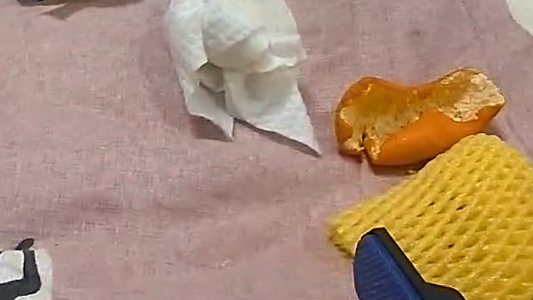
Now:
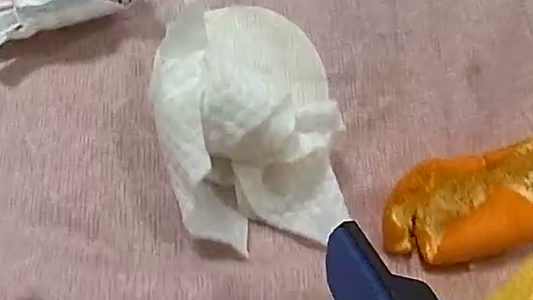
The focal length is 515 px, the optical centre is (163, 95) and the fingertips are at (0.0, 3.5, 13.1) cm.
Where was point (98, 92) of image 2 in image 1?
[126, 25]
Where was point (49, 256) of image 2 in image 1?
[87, 121]
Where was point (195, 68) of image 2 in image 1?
[198, 2]
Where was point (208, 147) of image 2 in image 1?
[206, 49]
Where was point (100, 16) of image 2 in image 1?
out of view
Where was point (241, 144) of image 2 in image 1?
[228, 51]
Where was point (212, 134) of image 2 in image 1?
[209, 41]
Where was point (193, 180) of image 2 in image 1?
[194, 68]
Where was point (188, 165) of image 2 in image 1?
[190, 59]
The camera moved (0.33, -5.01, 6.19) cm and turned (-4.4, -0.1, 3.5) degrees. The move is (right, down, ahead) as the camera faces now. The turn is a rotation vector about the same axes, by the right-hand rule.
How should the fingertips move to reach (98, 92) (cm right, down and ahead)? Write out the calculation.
Match in image 1: (126, 25)
Lens distortion: small
With the camera's turn undone = (126, 25) rotated by (4.4, 0.1, -3.5) degrees = (121, -13)
Parallax in y = -13 - 92 = -105 px
Pixels from centre = -13 - 95 = -108 px
Depth = (focal length · move down - pixels from centre · move ahead) / parallax = (515 · (-5.01) - (-108) · 6.19) / (-105) = (-2580.15 - (-668.52)) / (-105) = -1911.63 / (-105) = 18.2 cm
Right of the camera = (x - centre x) · depth / focal length = (98 - 163) · 18.2 / 515 = -2.3 cm
Down from the camera = (y - centre y) · depth / focal length = (92 - 95) · 18.2 / 515 = -0.1 cm
Offset = (right, down, depth) - fingertips = (-2.3, -0.1, 18.2) - (0.0, 3.5, 13.1) = (-2.3, -3.6, 5.1) cm
Between the fingers? no
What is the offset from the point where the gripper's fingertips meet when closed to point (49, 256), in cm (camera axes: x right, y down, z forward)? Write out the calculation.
Match in image 1: (87, 121)
Lens distortion: small
With the camera's turn undone = (87, 121) rotated by (4.4, 0.1, -3.5) degrees = (89, 86)
Parallax in y = 86 - 256 = -170 px
Pixels from centre = 86 - 95 = -9 px
Depth = (focal length · move down - pixels from centre · move ahead) / parallax = (515 · (-5.01) - (-9) · 6.19) / (-170) = (-2580.15 - (-55.71)) / (-170) = -2524.44 / (-170) = 14.8 cm
Right of the camera ≈ -3.4 cm
Down from the camera ≈ 4.9 cm
Offset = (right, down, depth) - fingertips = (-3.4, 4.9, 14.8) - (0.0, 3.5, 13.1) = (-3.4, 1.4, 1.7) cm
Between the fingers? no
